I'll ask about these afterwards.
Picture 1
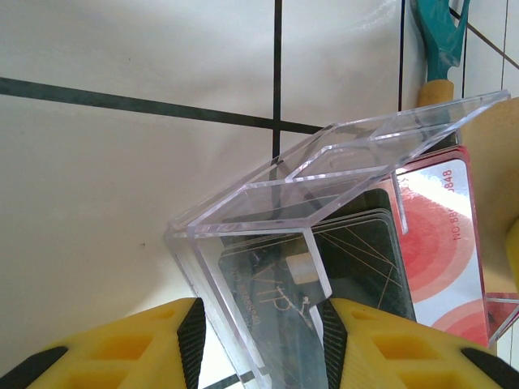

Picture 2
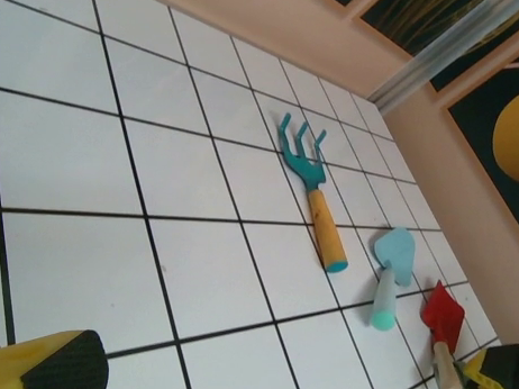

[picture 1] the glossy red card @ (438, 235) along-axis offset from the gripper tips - 25 mm.
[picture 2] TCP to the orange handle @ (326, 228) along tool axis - 356 mm.
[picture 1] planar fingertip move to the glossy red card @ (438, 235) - 62 mm to the right, then 11 mm up.
